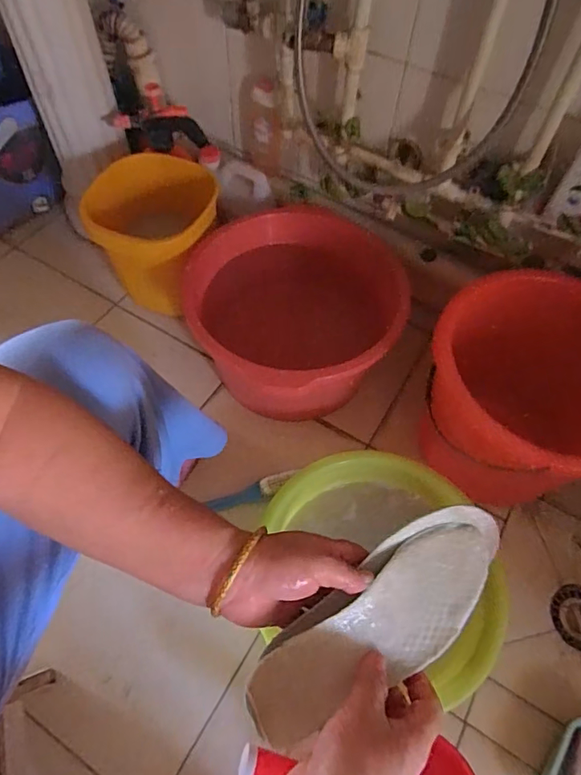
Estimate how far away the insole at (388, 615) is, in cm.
35.7
